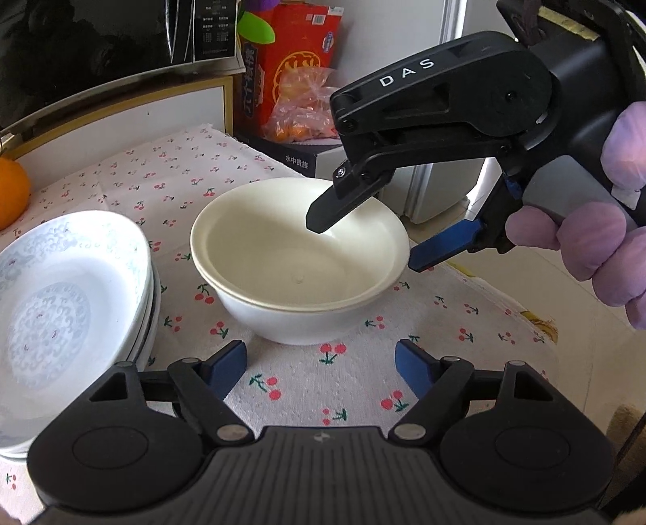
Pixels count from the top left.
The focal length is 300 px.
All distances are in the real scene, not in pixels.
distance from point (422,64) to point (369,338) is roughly 5.3 inches
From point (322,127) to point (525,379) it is 23.4 inches.
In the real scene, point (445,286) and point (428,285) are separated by 0.5 inches, point to point.
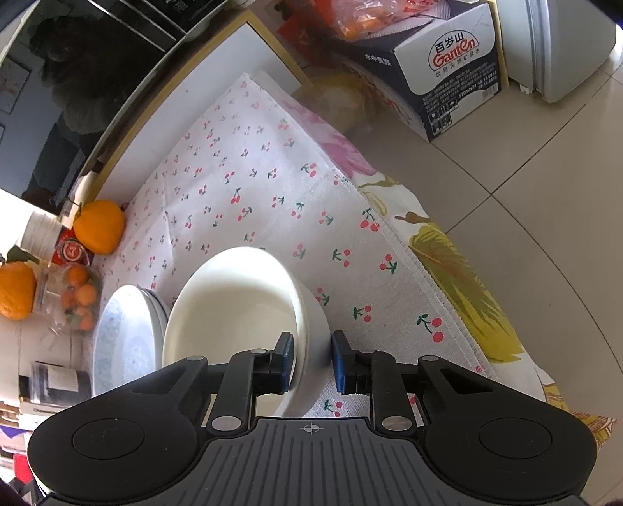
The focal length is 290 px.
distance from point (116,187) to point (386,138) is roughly 20.9 inches
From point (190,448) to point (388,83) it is 21.2 inches.
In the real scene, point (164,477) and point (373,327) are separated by 5.3 inches, point to point.
